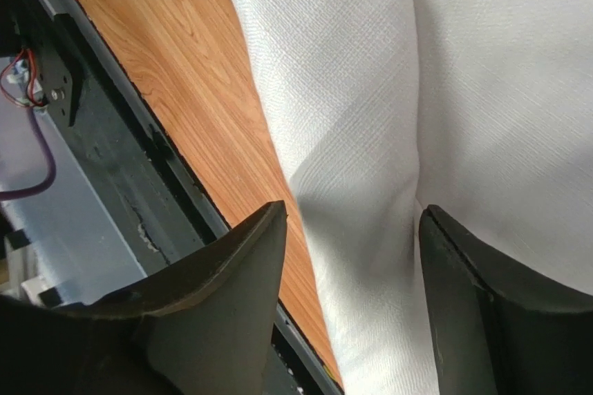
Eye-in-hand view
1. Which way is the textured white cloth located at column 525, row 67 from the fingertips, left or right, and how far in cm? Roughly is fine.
5 centimeters to the right.
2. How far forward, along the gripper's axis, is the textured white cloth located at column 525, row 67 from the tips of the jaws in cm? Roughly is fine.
About 2 centimeters.
